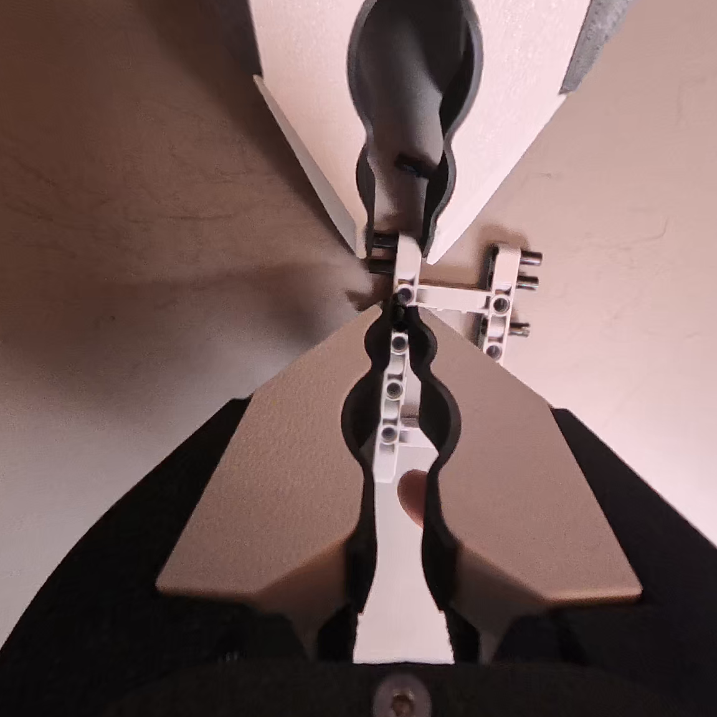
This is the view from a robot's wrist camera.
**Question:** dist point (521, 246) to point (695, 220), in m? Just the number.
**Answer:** 0.063

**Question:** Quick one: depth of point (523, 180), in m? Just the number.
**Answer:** 0.161

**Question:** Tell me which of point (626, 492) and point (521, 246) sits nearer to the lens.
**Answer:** point (626, 492)

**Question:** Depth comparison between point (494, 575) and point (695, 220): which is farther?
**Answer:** point (695, 220)

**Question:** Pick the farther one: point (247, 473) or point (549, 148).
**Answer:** point (549, 148)

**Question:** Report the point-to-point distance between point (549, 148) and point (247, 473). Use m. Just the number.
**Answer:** 0.141

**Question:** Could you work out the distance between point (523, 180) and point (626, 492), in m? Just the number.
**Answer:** 0.119

